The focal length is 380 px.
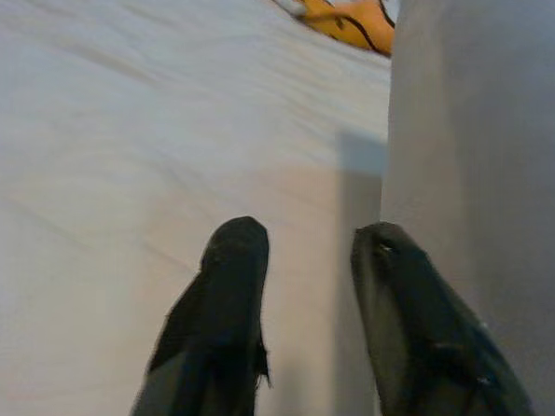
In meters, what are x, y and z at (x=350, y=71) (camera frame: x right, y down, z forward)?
(0.090, -0.168, 0.469)

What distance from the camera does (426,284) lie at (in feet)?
0.230

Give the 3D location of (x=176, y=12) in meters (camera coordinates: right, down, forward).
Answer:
(-0.132, -0.256, 0.497)

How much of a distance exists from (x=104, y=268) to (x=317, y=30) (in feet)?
1.434

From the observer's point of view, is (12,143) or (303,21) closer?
(12,143)

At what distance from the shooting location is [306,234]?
11.45 inches

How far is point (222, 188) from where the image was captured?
0.307 m

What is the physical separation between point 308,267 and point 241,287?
0.673 ft

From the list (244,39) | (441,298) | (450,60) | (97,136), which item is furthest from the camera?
(244,39)

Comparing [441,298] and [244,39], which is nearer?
[441,298]

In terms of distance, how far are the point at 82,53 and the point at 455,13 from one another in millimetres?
367

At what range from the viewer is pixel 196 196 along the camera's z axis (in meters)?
0.297

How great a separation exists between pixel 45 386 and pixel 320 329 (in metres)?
0.155

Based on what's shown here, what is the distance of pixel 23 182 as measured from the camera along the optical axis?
27.8cm

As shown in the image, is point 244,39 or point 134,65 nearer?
point 134,65

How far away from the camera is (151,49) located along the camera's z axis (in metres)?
0.429

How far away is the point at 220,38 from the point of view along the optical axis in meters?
0.470

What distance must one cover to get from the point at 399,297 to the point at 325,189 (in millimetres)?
258

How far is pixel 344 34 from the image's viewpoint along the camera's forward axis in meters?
0.521

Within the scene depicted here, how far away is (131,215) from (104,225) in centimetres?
1.9

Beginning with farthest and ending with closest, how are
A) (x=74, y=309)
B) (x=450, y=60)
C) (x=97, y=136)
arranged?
(x=97, y=136)
(x=74, y=309)
(x=450, y=60)

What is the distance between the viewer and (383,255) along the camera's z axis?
3.15 inches

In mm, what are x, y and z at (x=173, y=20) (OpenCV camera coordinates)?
(-131, -237, 480)
